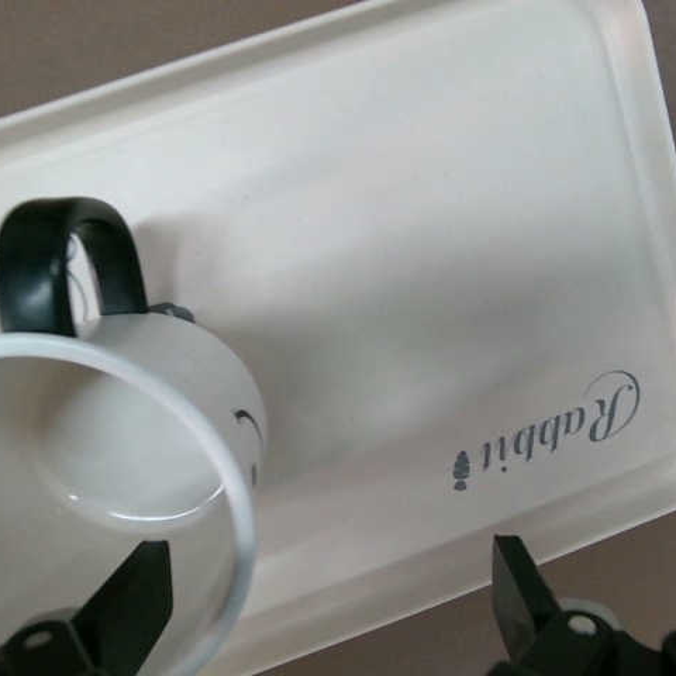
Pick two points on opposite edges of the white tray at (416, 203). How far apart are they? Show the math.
True span ≈ 23.0 cm
Edges: (235, 44), (417, 611)
Span in the image = √((417 − 235)² + (611 − 44)²) = 595 px
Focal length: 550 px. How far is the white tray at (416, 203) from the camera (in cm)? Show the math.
Depth = focal length × true span ÷ span in the image = 550 × 23.0 ÷ 595 = 21.3 cm
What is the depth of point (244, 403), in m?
0.167
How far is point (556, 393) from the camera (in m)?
0.223
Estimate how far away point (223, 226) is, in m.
0.196
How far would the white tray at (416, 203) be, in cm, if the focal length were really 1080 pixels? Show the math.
Depth = focal length × true span ÷ span in the image = 1080 × 23.0 ÷ 595 = 41.7 cm
